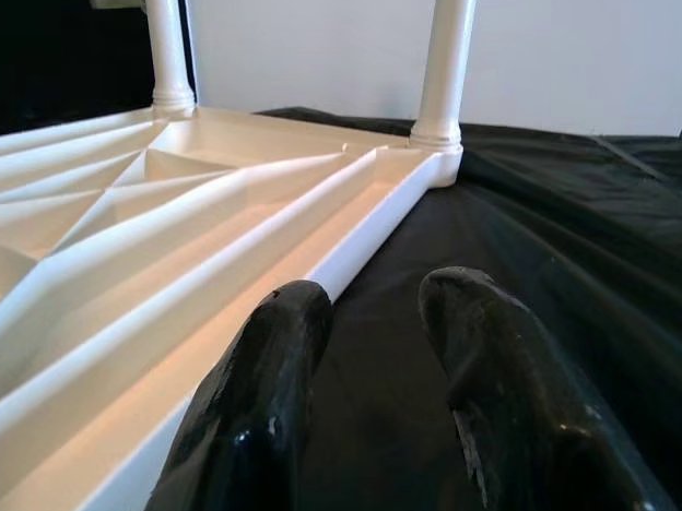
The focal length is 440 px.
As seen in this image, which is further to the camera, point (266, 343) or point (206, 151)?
point (206, 151)

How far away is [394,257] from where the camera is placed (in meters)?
0.275

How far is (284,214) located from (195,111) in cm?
27.7

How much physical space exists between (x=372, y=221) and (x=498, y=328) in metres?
0.188

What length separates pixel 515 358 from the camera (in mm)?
65

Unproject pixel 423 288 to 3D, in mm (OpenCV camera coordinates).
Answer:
(20, 8, 105)

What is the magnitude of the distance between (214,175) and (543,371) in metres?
0.258

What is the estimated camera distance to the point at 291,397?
64mm

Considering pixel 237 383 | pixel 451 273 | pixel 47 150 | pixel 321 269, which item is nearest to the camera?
pixel 237 383

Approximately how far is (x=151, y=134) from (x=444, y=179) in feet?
0.908

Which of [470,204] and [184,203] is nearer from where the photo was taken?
[184,203]

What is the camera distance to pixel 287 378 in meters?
0.065

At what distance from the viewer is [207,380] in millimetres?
68

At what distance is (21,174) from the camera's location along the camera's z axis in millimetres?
303

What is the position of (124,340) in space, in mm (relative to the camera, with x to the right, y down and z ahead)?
(-74, 29, 151)

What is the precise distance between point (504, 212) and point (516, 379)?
0.307 metres

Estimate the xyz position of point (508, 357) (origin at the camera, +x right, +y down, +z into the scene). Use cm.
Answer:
(2.5, 1.5, 6.6)

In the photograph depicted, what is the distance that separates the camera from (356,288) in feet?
0.791

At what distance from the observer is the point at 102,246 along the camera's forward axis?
0.202 metres

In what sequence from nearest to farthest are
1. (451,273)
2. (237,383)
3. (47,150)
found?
(237,383) → (451,273) → (47,150)

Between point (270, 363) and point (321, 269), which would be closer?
point (270, 363)

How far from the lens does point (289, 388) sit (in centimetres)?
6.5
